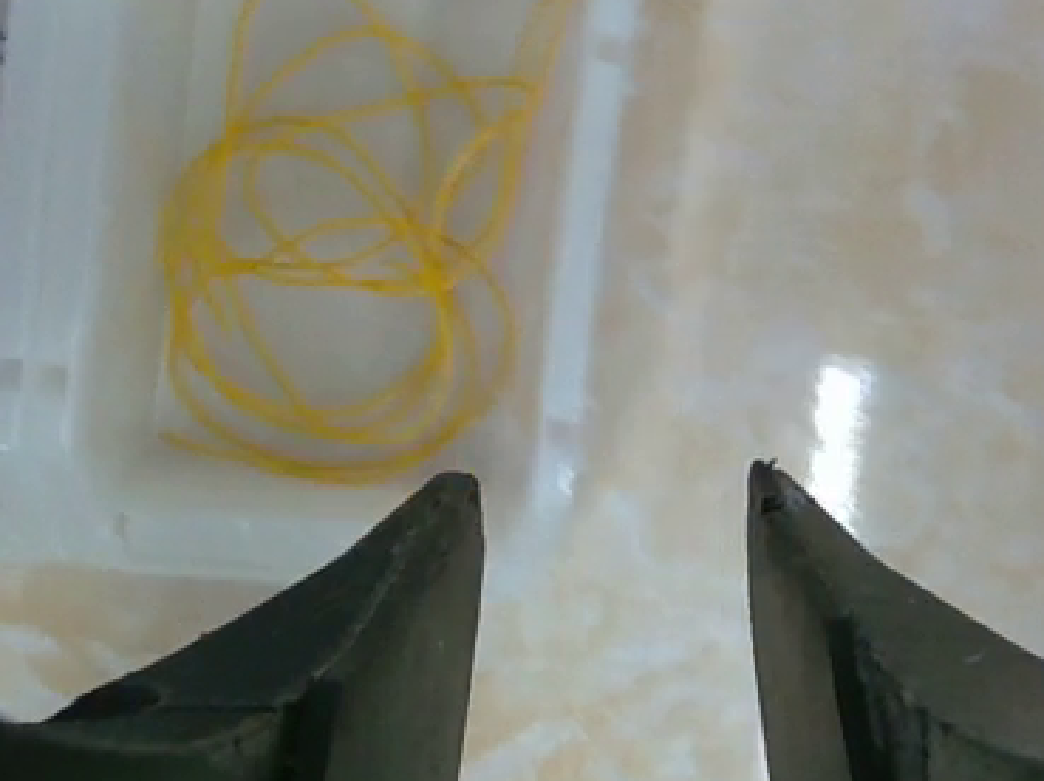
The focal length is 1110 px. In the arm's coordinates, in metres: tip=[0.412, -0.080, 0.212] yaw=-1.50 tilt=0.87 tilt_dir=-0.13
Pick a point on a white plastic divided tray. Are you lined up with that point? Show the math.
White plastic divided tray: pixel (604, 100)
Spot straight below the gripper: (480, 406)
Error right in the image: about 0.021 m
Error up in the image: about 0.075 m
Image right, in the arm's axes = (cos(yaw), sin(yaw)) = (cos(-1.50), sin(-1.50)) = (0.071, -0.997)
Image up, in the arm's axes = (-sin(yaw), cos(yaw)) = (0.997, 0.071)
Move = error right * image right + error up * image up = 0.021 * (0.071, -0.997) + 0.075 * (0.997, 0.071) = (0.076, -0.016) m
Target = tip + move = (0.412, -0.080) + (0.076, -0.016) = (0.488, -0.096) m
Distance to move = sqrt(0.076^2 + (-0.016)^2) = 0.078 m
Lined up (within 0.02 m)? 0.078 >= 0.02, so no
